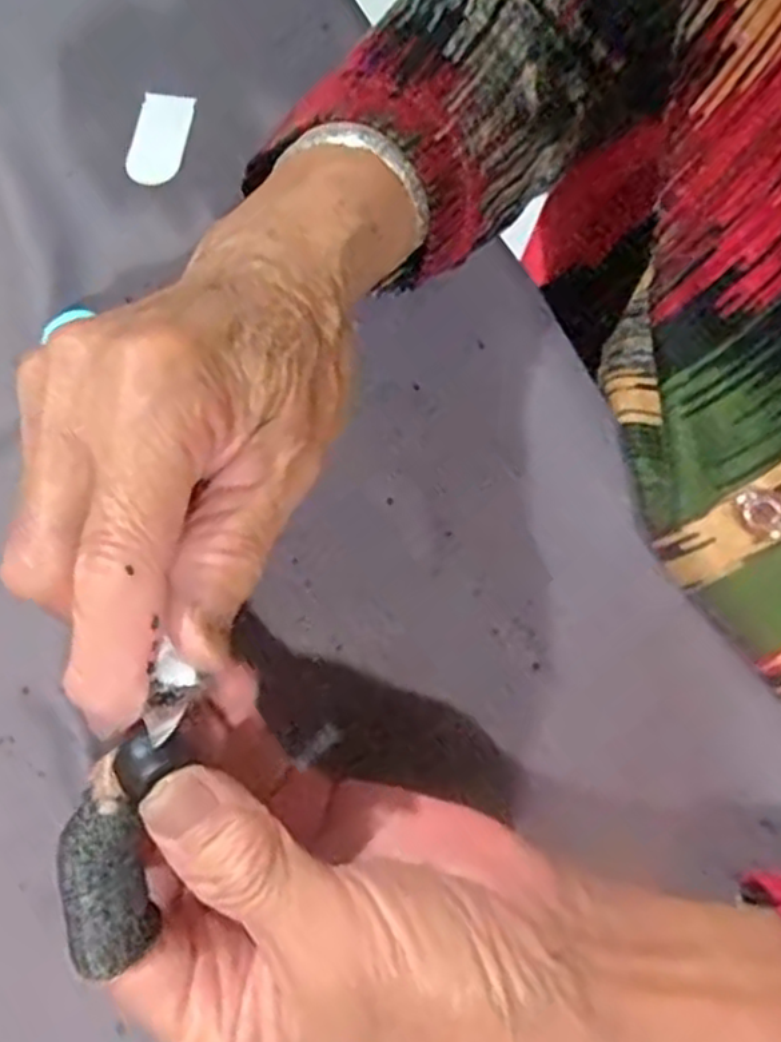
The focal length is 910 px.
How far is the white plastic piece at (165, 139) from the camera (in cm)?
39.2
